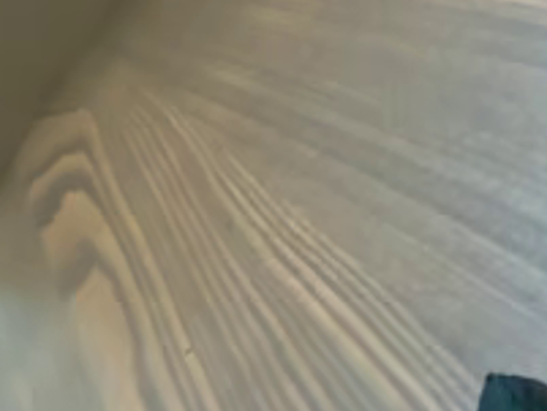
Camera-to-point at x=25, y=205 range? Reply in plain English. -> From where the picture was taken, the point at x=25, y=205 is about 77.5 cm away.
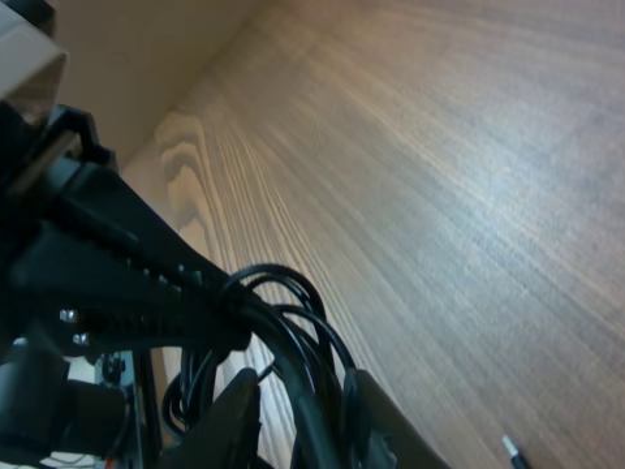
Camera-to-point at x=469, y=396 range? Reply in plain English. -> From where the picture was taken, the point at x=469, y=396 is about 25.3 cm away.
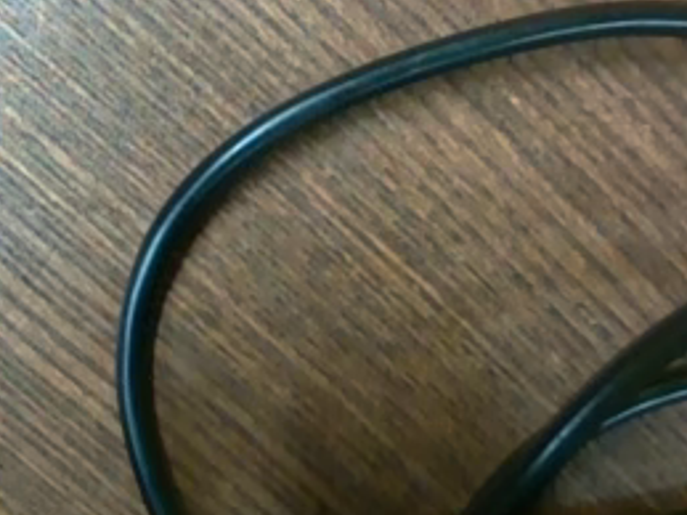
Camera-to-point at x=423, y=163 range? Reply in plain English. -> From where the picture was taken, the point at x=423, y=163 is about 9.6 cm away.
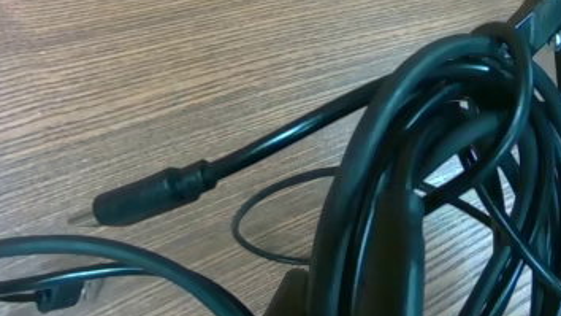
Camera-to-point at x=70, y=275 range? Reply in plain English. -> From where the picture was taken, the point at x=70, y=275 is about 23.7 cm away.
